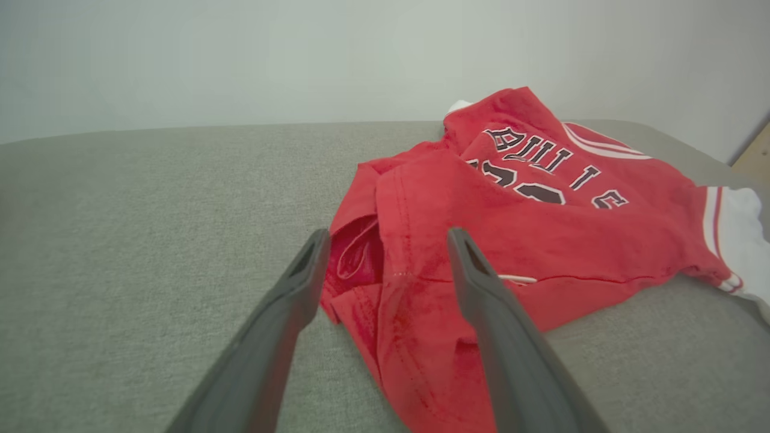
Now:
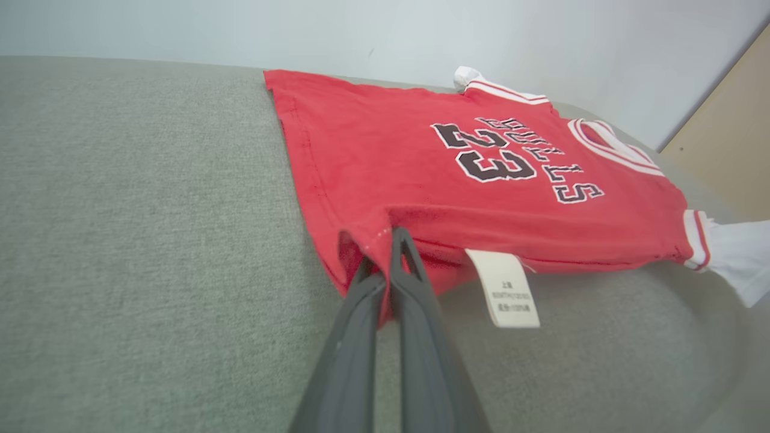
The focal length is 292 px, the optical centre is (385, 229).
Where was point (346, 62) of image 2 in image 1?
[380, 102]
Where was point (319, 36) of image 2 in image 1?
[352, 80]
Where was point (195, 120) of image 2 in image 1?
[219, 205]
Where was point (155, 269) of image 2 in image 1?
[160, 411]
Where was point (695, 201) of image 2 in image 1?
out of view
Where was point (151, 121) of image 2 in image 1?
[175, 210]
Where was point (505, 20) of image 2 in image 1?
[549, 42]
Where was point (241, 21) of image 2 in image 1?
[276, 74]
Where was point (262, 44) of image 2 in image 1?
[297, 94]
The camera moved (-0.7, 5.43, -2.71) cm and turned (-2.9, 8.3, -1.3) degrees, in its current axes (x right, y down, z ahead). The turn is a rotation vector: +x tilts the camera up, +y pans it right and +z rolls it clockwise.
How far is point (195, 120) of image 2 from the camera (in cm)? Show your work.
In image 1: (219, 205)
Lens distortion: small
With the camera's turn undone = (219, 205) rotated by (2.9, -8.3, 1.3) degrees = (157, 182)
Shift in y = 182 − 120 = 62 px
Pixels from centre = 182 − 229 = -47 px
Depth = (focal length × move down − pixels from centre × move ahead) / shift = (292 × 5.43 − (-47) × (-2.71)) / 62 = (1585.56 − 127.37) / 62 = 1458.19 / 62 = 23.5 cm
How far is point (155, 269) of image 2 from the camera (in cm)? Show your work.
In image 1: (160, 411)
Lens distortion: too large to triangulate
Estimated depth ≈ 14.2 cm
